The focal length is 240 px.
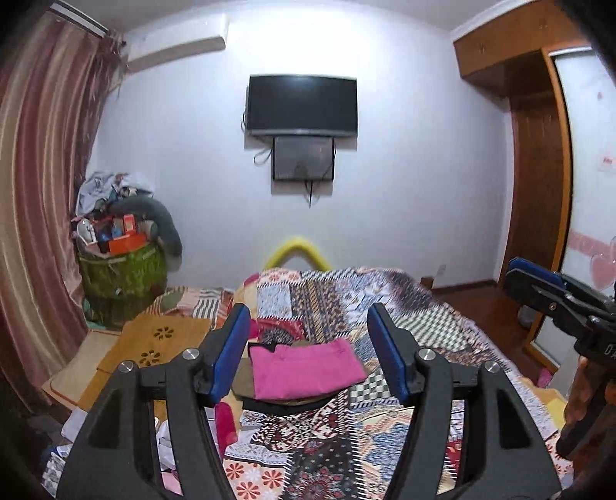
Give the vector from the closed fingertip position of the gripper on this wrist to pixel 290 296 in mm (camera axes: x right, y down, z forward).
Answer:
(-68, 138, 709)

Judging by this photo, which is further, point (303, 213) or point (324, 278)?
point (303, 213)

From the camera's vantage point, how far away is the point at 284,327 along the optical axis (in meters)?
0.726

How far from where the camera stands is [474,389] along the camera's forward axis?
6.4 centimetres

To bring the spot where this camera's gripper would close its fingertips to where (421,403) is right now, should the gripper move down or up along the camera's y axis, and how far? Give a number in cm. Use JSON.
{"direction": "down", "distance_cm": 1.9}

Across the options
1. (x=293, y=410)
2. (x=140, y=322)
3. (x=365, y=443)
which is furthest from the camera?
(x=140, y=322)

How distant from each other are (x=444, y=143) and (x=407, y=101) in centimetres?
45.9

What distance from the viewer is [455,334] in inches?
24.06

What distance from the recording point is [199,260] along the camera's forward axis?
1610mm

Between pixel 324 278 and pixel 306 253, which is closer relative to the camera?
pixel 324 278

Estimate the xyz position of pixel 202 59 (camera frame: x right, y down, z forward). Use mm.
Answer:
(-784, -1393, 1192)

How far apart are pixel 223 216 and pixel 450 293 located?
210.1 centimetres

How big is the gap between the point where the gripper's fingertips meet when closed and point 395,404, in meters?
0.435

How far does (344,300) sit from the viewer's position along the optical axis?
862mm

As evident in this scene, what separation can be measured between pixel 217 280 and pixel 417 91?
215.0cm

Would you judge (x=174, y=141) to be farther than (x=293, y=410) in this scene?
Yes

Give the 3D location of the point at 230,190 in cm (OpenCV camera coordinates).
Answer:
(-52.9, -39.0, 151.0)

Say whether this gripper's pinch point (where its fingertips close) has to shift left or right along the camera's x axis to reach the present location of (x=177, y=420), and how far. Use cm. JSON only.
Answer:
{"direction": "left", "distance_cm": 4.1}

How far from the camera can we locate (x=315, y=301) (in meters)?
0.843

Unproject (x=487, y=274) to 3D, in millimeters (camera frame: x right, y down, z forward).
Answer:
(1928, 278, 2010)

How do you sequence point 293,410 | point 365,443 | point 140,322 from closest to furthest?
point 365,443 → point 293,410 → point 140,322

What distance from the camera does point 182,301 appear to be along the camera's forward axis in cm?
92.7

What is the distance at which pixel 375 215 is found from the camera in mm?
1673

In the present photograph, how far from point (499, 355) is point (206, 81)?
2.153 meters

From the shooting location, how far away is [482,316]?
5.080 ft

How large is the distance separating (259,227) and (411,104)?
149.4 cm

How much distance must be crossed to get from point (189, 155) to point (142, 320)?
3.814ft
